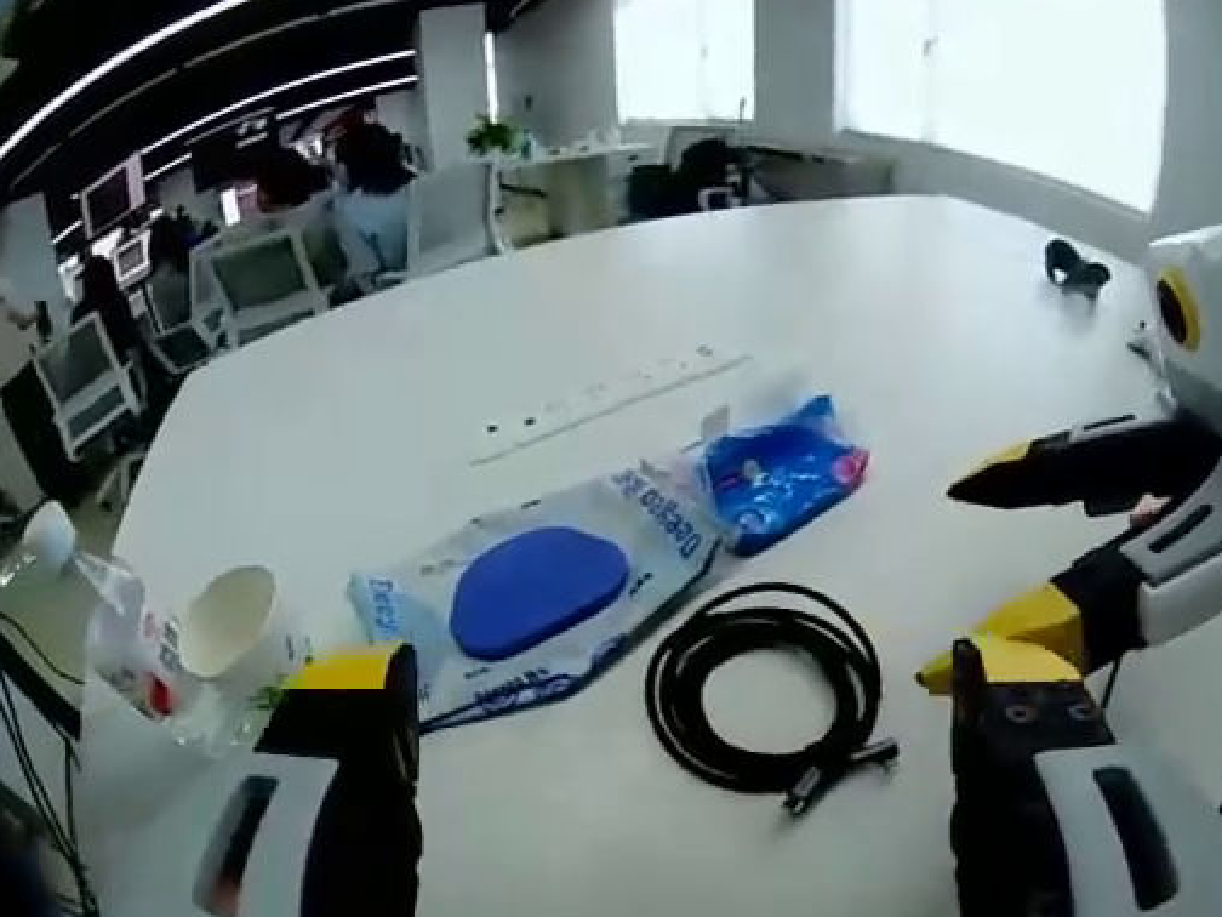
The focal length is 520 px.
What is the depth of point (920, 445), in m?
0.394
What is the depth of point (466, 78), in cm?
412.8
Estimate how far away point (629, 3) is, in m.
3.189
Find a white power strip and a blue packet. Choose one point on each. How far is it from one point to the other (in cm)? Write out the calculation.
White power strip: pixel (551, 418), depth ≈ 44.4 cm
Blue packet: pixel (772, 476), depth ≈ 35.2 cm
Difference in the image plane ≈ 18.0 cm
Depth difference = 44.4 − 35.2 = 9.2 cm
Straight-line distance = √(difference in the image plane² + depth difference²) = √(18.0² + 9.2²) = 20.2 cm
